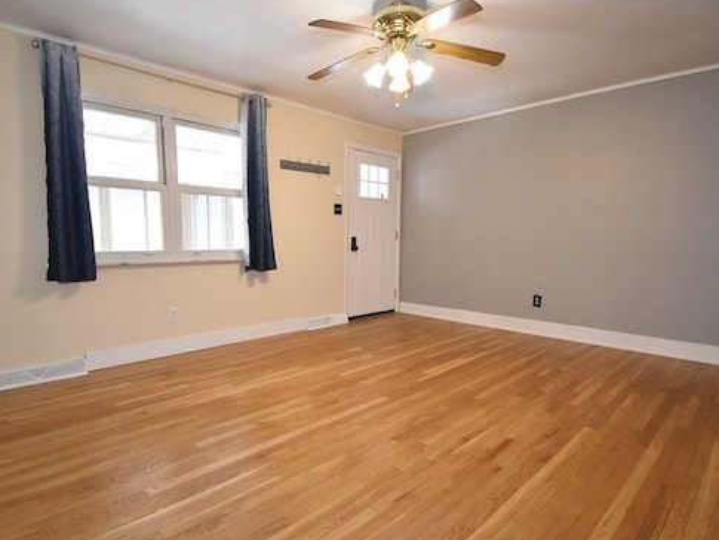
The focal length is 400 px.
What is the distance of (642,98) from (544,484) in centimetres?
372

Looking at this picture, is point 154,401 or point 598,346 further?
point 598,346

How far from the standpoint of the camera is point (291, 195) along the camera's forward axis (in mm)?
4376

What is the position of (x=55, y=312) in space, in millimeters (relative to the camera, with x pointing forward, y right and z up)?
(2846, -2312, -322)

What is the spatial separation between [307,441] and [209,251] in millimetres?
2335

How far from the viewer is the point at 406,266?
5.66 meters

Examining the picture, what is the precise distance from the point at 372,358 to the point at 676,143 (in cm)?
329

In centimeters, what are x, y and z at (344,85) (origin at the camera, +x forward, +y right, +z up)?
(380, -15, 173)

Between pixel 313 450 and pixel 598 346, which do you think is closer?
pixel 313 450

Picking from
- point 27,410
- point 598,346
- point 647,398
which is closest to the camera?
point 27,410

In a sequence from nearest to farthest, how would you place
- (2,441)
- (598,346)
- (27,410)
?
(2,441) < (27,410) < (598,346)

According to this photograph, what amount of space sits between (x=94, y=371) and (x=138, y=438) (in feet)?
4.38

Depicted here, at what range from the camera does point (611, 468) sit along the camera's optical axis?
1.93 metres

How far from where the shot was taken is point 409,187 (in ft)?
18.4

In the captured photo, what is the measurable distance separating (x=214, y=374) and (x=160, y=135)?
211 cm

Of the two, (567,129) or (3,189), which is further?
(567,129)

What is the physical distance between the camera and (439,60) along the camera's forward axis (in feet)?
10.8

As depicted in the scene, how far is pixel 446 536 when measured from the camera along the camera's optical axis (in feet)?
4.69

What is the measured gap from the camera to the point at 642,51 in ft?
10.7

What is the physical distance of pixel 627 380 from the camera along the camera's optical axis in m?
3.14

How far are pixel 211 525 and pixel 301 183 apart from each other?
3618 millimetres

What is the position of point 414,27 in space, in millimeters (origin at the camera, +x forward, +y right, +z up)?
(2506, 323, 1472)

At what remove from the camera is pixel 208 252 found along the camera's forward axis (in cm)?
374
